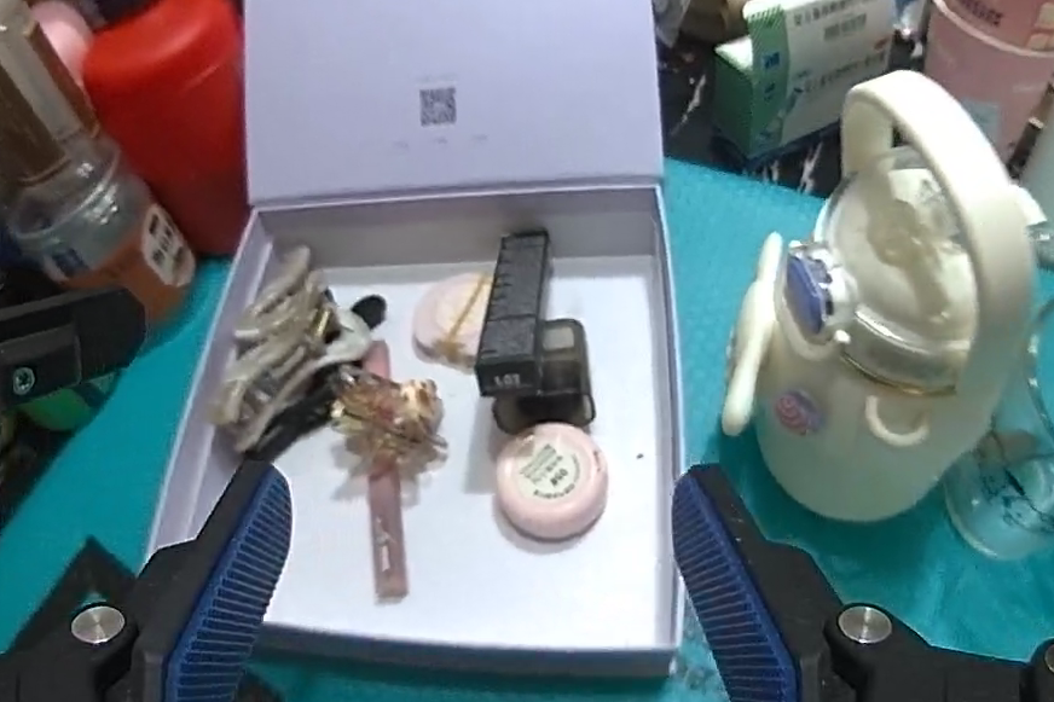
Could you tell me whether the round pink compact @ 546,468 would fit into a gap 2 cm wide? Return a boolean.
false
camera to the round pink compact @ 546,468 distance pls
31.3 cm
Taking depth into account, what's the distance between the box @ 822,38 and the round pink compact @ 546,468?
28.2 cm
